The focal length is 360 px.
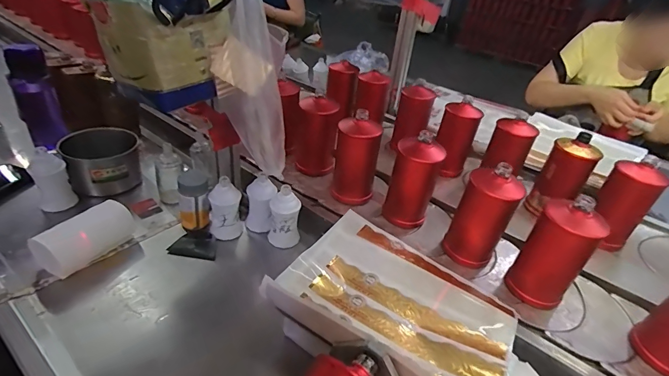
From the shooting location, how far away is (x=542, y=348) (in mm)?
522

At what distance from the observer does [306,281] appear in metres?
0.533

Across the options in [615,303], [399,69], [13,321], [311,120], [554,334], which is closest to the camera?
[13,321]

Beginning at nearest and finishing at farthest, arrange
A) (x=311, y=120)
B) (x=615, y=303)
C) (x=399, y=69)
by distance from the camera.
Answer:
(x=615, y=303), (x=311, y=120), (x=399, y=69)

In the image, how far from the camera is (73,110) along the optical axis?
3.079 feet

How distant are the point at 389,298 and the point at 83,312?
445mm

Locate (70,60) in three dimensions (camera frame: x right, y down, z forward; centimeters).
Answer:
(-66.2, -32.0, 90.4)

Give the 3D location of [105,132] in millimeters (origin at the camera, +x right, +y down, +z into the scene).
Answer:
(-500, -121, 786)

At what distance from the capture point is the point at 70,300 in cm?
53.2

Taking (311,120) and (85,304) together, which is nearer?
(85,304)

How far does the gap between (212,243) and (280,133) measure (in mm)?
249

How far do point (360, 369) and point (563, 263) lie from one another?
0.372 metres

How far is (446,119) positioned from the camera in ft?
2.802

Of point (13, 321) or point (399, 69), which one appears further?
point (399, 69)

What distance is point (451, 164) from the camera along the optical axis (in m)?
0.889

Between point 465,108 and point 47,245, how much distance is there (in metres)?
0.839

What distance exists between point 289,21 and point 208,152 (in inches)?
55.28

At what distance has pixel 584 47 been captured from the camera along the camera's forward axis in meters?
1.174

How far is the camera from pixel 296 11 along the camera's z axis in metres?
1.908

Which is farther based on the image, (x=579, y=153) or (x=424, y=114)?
(x=424, y=114)

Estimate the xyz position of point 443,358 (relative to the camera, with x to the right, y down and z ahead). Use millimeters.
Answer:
(141, 220, 466)

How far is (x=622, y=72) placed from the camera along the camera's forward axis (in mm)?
1114

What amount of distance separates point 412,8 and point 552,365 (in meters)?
0.920
